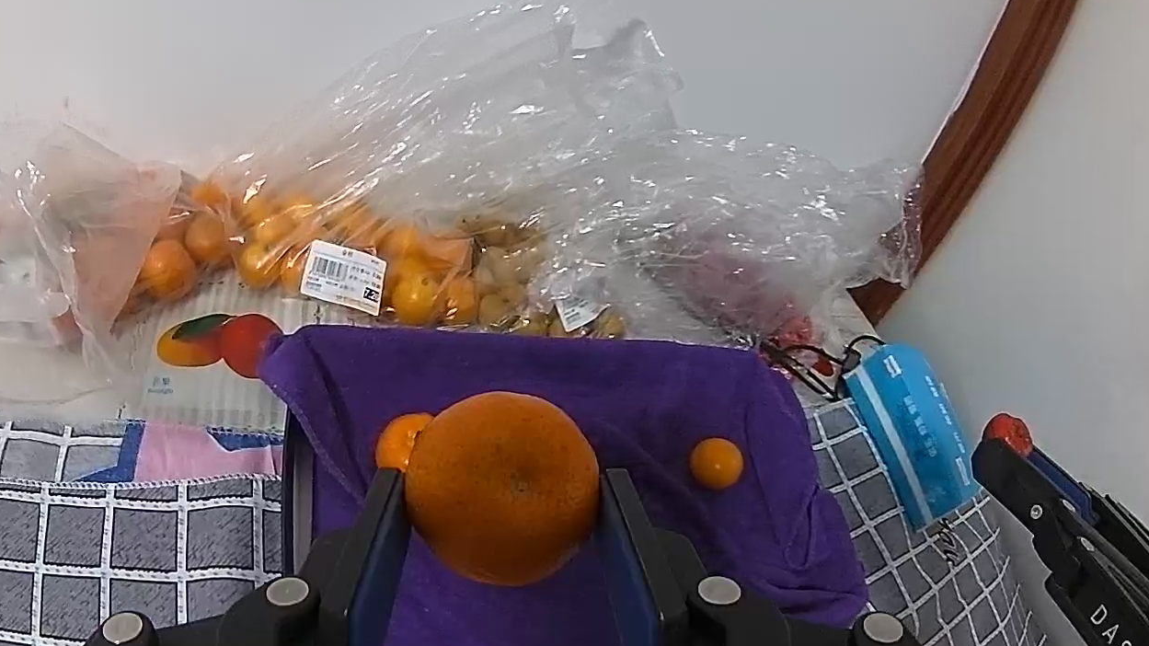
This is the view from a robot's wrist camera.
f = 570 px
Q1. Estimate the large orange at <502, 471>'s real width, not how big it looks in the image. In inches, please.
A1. 1.5 in

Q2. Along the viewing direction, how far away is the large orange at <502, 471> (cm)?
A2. 10.4 cm

